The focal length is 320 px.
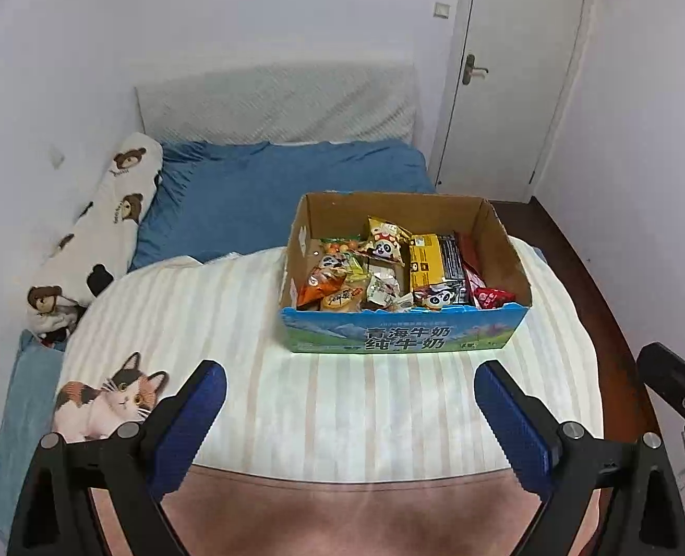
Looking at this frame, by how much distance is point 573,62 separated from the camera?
128.4 centimetres

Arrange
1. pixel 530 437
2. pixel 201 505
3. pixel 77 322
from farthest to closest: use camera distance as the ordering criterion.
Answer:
pixel 77 322, pixel 201 505, pixel 530 437

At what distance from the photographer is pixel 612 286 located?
4.674 ft

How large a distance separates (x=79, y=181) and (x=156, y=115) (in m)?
0.665

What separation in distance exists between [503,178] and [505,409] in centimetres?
235.9

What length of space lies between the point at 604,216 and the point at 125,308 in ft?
7.343

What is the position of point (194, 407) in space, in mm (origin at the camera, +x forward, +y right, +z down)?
(88, -47, 41)

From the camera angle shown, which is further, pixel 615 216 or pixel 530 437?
pixel 615 216

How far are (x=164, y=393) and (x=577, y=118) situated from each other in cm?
241.4

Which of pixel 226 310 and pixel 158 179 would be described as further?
pixel 158 179

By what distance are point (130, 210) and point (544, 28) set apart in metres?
2.366

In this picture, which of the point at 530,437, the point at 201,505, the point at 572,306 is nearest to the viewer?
the point at 530,437

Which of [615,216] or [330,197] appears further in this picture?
[615,216]

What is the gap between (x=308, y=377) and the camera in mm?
437

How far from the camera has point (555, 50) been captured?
4.115 feet

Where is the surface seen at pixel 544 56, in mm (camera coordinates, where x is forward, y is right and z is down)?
(1300, 1221, -1338)

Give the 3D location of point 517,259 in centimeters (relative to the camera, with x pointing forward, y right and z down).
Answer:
(44.0, 26.8, -2.8)

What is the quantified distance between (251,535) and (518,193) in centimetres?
253.9

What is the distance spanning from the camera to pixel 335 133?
1624 millimetres

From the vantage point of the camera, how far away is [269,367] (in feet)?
1.458

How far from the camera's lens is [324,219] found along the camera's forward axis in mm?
586

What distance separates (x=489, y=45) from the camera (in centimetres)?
129.9

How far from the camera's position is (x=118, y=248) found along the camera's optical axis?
0.977 m
